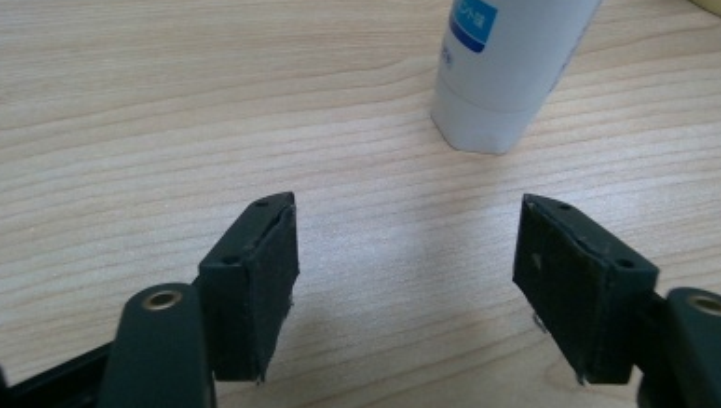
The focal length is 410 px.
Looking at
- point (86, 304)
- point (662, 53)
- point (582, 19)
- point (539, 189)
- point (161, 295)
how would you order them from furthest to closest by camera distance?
point (662, 53), point (539, 189), point (86, 304), point (582, 19), point (161, 295)

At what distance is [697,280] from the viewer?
12.6 centimetres

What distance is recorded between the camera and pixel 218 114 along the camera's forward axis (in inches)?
6.19

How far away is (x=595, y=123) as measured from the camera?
15.7 centimetres

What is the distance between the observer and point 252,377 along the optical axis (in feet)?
0.239

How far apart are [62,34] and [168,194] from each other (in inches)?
4.10

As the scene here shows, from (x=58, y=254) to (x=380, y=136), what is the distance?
4.46 inches

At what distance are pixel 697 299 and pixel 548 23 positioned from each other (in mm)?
70

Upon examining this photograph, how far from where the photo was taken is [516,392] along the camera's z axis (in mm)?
110

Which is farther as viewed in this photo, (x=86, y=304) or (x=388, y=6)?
(x=388, y=6)

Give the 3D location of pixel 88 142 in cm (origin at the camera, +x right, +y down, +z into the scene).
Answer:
(-10.0, -2.3, 15.0)

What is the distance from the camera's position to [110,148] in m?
0.148

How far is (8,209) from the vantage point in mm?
136

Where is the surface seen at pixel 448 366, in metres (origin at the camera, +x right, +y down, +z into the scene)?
(0.025, 0.046, 0.113)

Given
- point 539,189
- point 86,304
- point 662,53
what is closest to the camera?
point 86,304

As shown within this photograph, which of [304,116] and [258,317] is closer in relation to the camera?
[258,317]

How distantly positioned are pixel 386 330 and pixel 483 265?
37 millimetres

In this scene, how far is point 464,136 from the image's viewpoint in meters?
0.143

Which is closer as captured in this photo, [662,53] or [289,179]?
[289,179]

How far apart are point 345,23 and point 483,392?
6.27 inches

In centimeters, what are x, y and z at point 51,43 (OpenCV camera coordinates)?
(-13.3, -6.9, 17.5)

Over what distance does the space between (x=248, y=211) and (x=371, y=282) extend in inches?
2.01

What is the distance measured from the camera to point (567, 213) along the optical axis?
8.6 centimetres
